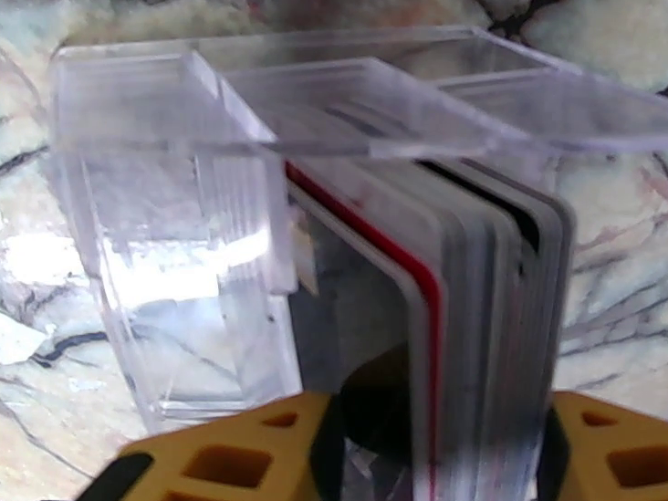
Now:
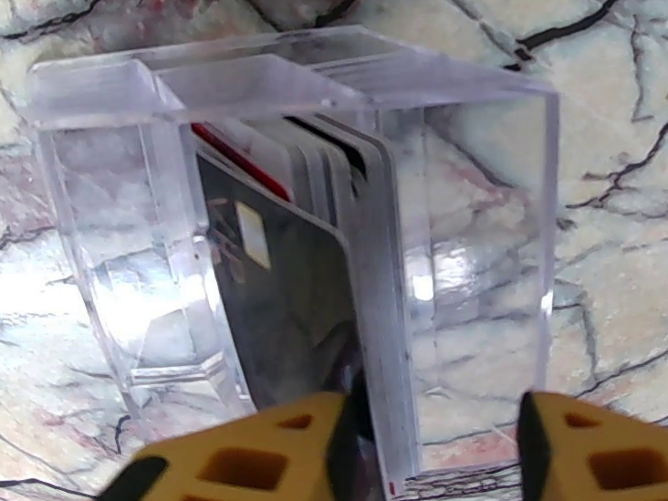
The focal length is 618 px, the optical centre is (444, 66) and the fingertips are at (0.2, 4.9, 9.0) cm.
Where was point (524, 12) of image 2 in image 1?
out of view
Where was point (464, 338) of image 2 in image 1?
[615, 356]
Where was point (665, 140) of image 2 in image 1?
out of view
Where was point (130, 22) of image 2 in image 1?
out of view
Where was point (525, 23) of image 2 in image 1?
out of view
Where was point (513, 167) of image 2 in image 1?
out of view
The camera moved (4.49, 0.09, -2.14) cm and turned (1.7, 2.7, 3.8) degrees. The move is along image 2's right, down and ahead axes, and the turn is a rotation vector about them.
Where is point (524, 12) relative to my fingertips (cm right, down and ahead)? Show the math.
In image 1: out of view, so can't triangulate
Depth by eye ≈ 17.5 cm
Right of the camera = (x − centre x) × depth / focal length = (524 − 444) × 17.5 / 618 = 2.3 cm
Down from the camera = (y − centre y) × depth / focal length = (12 − 66) × 17.5 / 618 = -1.5 cm
Offset = (right, down, depth) − fingertips = (2.3, -1.5, 17.5) − (0.2, 4.9, 9.0) = (2.1, -6.4, 8.5) cm
Between the fingers? no
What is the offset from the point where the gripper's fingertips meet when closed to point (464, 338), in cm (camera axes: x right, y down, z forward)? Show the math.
In image 1: (615, 356)
Lens distortion: too large to triangulate
Depth by eye ≈ 19.5 cm
Right of the camera ≈ 0.7 cm
Down from the camera ≈ 9.3 cm
Offset = (right, down, depth) − fingertips = (0.7, 9.3, 19.5) − (0.2, 4.9, 9.0) = (0.5, 4.4, 10.5) cm
Between the fingers? no
